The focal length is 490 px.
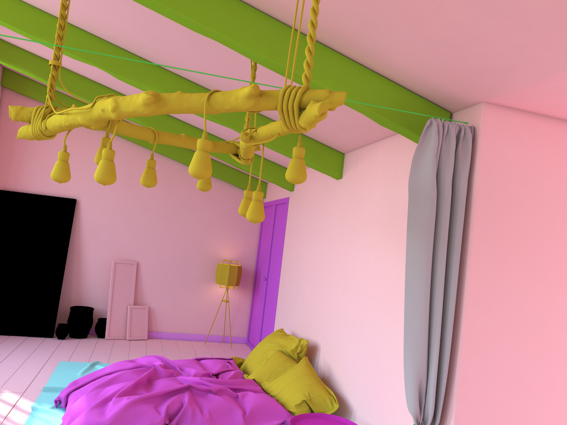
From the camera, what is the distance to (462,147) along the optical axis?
10.7 ft

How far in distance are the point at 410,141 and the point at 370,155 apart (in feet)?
2.49

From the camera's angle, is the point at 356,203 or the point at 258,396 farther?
the point at 356,203

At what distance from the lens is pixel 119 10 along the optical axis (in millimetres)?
4011

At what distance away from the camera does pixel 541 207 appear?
335 cm

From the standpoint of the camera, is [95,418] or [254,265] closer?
[95,418]

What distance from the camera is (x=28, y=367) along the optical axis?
598 centimetres

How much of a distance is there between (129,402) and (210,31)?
9.77 feet

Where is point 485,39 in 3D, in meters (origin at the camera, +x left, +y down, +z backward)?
(-1.07, -0.95, -2.61)

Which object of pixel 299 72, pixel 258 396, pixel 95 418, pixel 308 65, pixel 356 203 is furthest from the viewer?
pixel 356 203

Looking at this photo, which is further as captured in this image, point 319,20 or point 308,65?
point 319,20

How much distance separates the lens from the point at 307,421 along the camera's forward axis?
403 cm

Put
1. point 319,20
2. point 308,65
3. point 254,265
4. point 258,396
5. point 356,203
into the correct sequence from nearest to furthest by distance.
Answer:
point 308,65 < point 319,20 < point 258,396 < point 356,203 < point 254,265

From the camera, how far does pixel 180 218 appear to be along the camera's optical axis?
8.60m

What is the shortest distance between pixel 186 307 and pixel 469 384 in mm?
6171

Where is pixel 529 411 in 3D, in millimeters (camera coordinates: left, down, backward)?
(-1647, 1294, -3285)

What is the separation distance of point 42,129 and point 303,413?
10.8ft

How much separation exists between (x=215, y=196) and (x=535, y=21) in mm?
6905

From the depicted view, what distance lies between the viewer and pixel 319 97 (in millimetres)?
2066

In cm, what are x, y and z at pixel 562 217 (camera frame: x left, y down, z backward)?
(-193, 0, -340)

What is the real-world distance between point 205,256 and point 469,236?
20.0 ft

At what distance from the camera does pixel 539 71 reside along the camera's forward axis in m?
2.70

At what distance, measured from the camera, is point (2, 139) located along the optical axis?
7863 millimetres
